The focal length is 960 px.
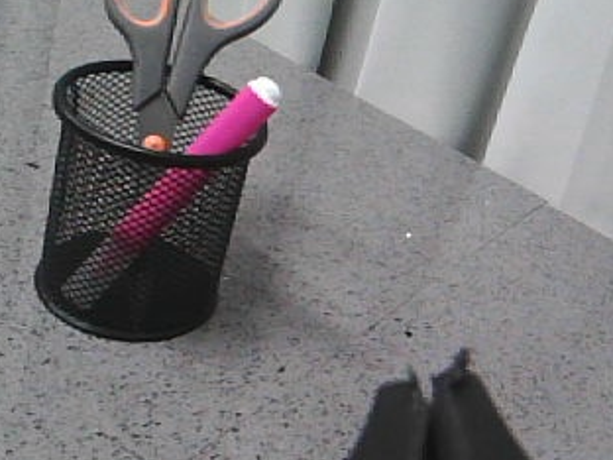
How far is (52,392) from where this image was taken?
0.40m

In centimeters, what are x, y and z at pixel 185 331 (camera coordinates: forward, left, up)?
(44.7, 5.3, -4.5)

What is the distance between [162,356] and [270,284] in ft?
0.28

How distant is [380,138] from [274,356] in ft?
0.88

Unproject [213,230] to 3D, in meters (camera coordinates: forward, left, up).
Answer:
(0.424, 0.040, 0.000)

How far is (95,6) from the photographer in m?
0.75

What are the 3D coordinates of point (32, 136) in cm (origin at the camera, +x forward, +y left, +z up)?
(56.8, 15.2, 5.3)

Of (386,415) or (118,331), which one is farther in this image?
(118,331)

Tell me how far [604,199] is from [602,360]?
0.16m

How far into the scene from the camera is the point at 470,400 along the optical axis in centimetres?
10.3

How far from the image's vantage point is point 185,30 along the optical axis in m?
0.44

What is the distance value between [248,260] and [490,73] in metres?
0.27

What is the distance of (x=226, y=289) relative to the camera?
0.49m

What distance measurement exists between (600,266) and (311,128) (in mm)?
218

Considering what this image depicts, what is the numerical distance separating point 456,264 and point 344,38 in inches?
10.79

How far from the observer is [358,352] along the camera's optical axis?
0.47 m

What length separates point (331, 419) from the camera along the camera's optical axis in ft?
1.40

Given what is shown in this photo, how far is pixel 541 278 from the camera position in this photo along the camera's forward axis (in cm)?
57.2

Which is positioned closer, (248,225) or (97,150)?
(97,150)

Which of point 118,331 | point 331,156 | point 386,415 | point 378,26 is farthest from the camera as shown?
point 378,26

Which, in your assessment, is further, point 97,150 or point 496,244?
point 496,244

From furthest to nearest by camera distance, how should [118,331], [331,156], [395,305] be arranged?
[331,156]
[395,305]
[118,331]

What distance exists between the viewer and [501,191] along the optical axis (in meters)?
0.66
